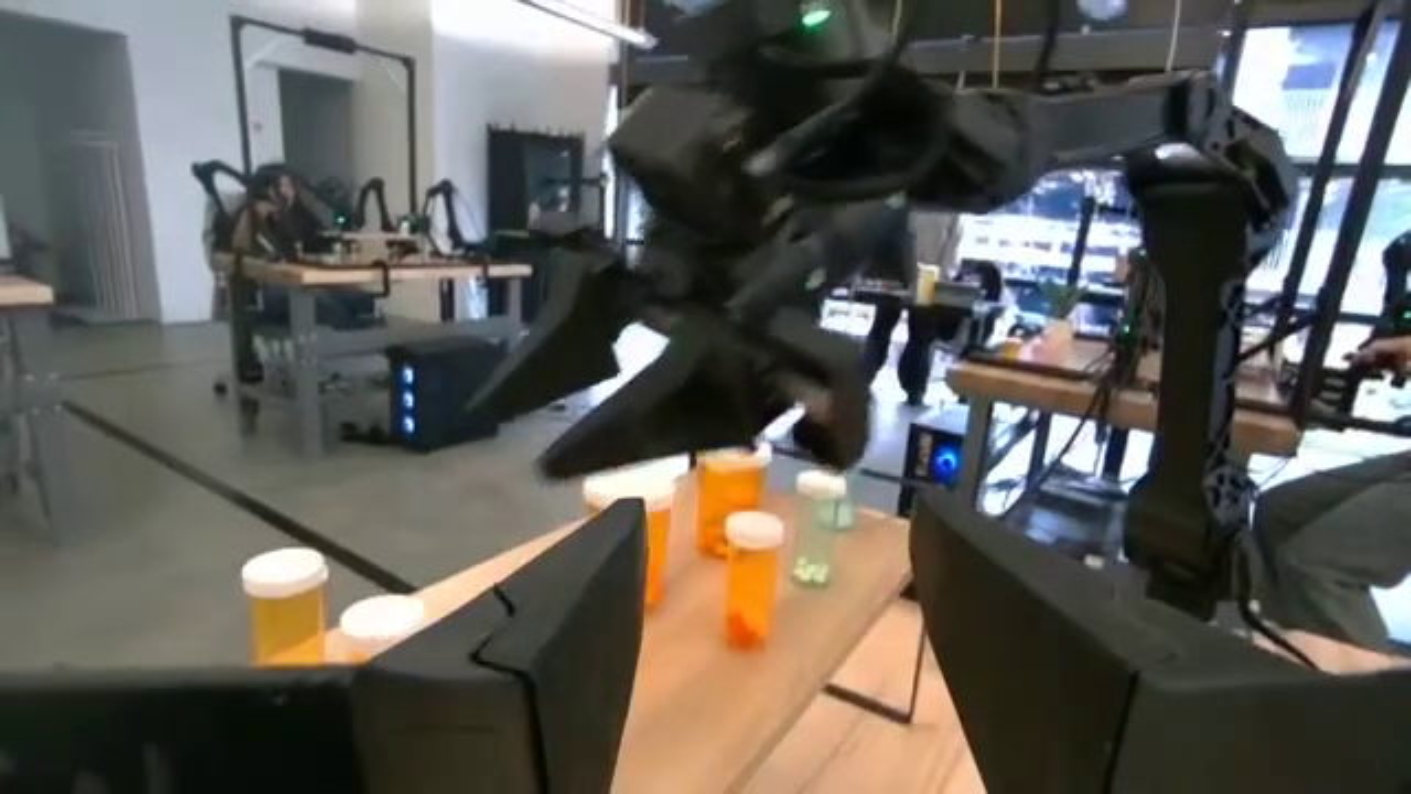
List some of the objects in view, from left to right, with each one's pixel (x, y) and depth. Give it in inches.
wooden workbench: [14, 290]; 78.6 in
wooden workbench: [287, 274]; 114.5 in
black computer tower: [433, 384]; 127.4 in
wooden workbench: [704, 715]; 11.6 in

